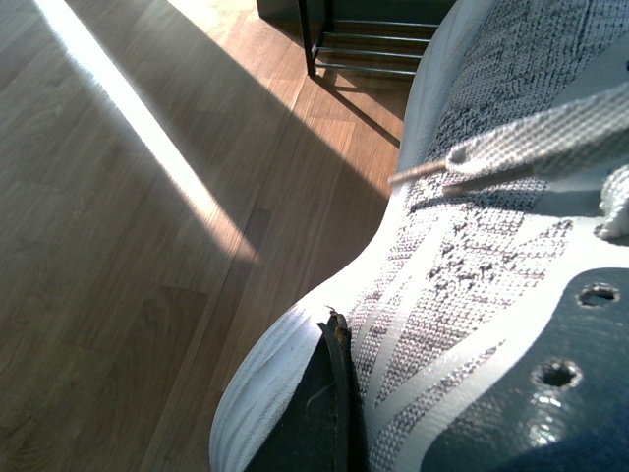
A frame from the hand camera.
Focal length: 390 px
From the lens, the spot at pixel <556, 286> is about 2.6 in away.
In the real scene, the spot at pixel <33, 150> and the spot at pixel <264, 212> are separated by 21.5 in, point to point.
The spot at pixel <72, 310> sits 24.3 in from the camera.
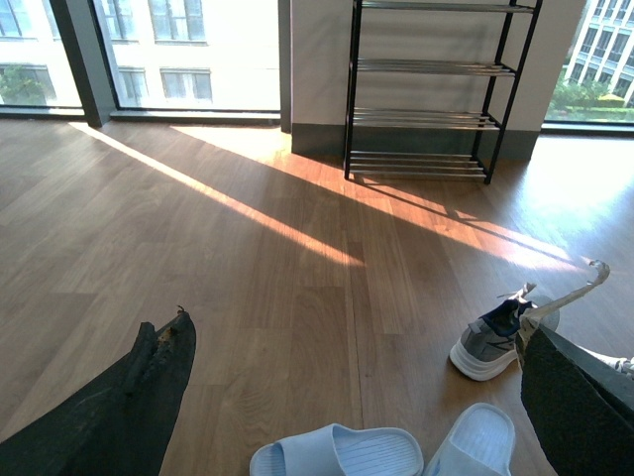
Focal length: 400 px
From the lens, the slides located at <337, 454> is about 19.7 in away.
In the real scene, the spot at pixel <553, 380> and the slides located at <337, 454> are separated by 19.0 in, point to point.
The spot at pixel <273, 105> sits 68.7 in from the camera.
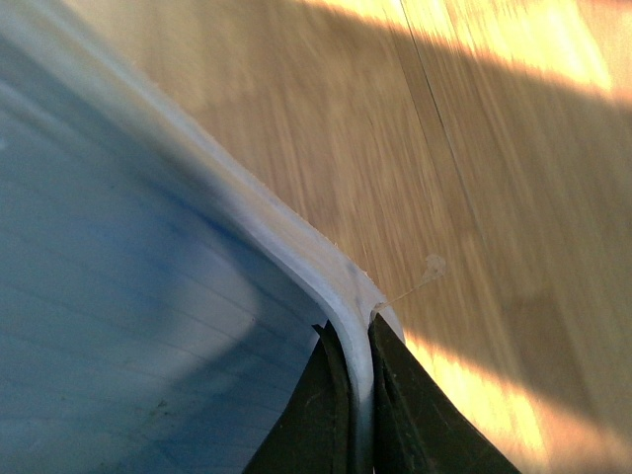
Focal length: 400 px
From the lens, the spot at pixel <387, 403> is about 2.7 in away.
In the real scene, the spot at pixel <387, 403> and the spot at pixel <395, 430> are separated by 0.2 in, point to point.
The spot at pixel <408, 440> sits 2.4 in from the camera.
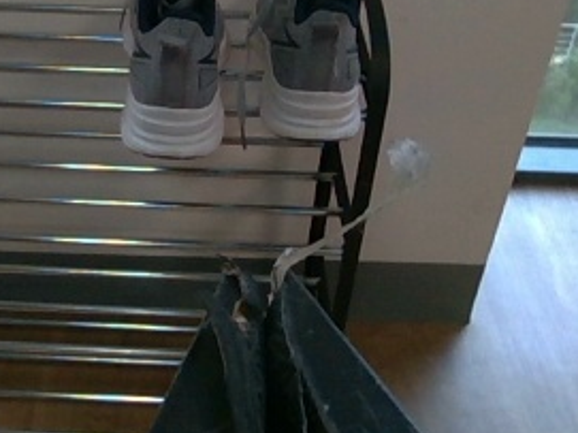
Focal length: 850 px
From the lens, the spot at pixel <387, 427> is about 3.0 in away.
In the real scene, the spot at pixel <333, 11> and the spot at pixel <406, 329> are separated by 24.2 in, point to point.
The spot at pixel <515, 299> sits 48.1 in from the camera.
